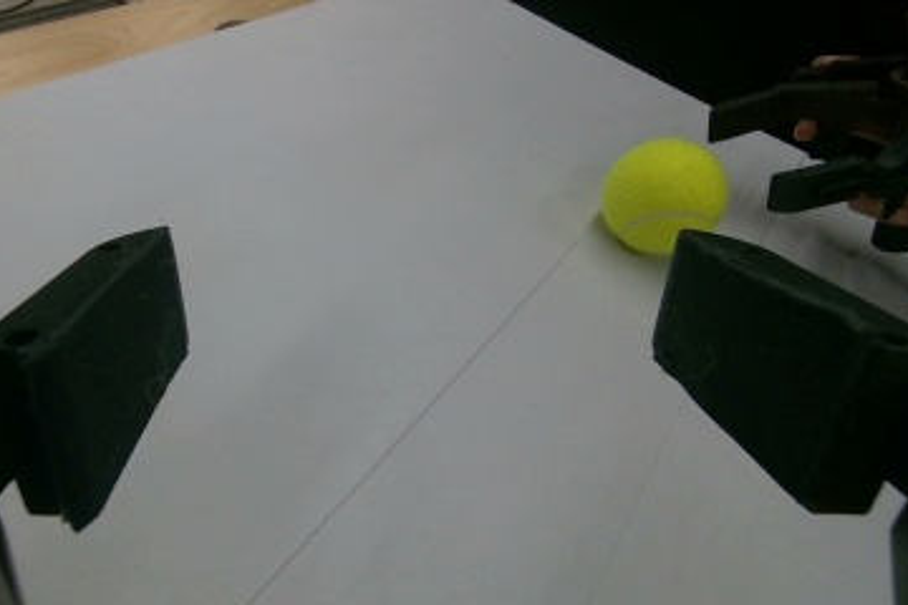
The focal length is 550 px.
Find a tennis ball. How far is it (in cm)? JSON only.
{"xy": [667, 182], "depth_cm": 29.4}
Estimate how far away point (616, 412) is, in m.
0.259
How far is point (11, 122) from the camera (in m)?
0.303
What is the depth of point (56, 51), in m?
0.390
